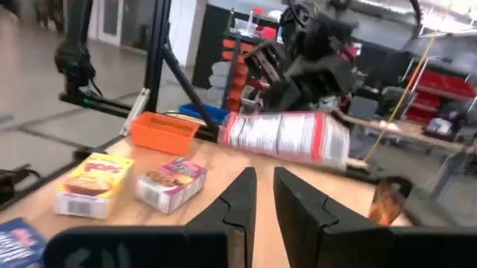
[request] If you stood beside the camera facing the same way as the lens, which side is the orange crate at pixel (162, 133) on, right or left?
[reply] left
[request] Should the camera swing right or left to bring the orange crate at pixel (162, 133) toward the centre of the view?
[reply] left
